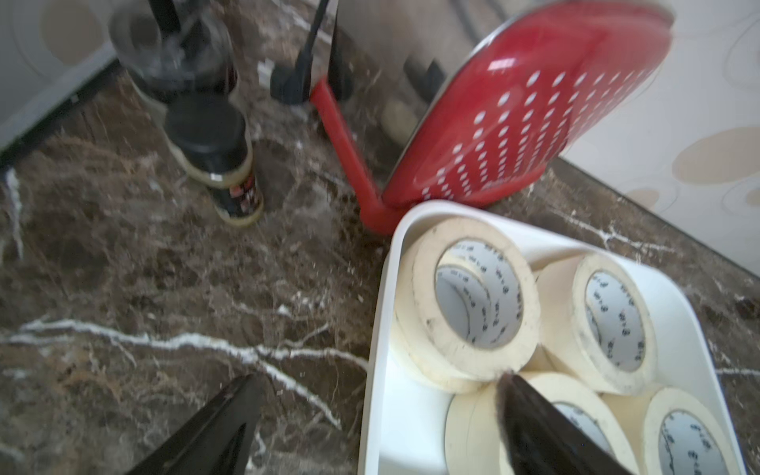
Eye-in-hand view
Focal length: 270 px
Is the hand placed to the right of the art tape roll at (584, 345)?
no

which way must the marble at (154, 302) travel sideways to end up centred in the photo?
right

